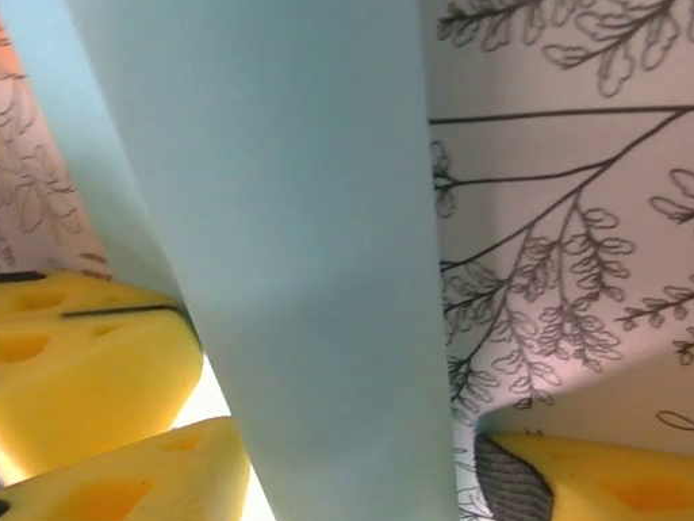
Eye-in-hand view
From where this photo was taken, how far away is the spot at pixel 96,494? A rough figure will do.
~7 cm.
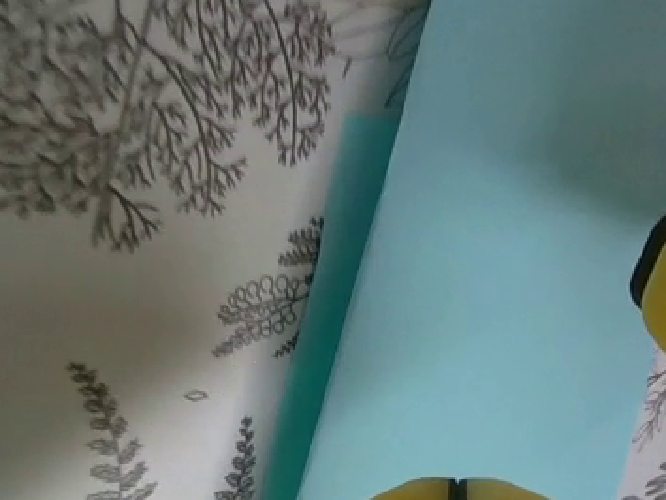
From where this photo was taken, how far away is the spot at pixel 155,297? A rough figure will do.
~10 cm.
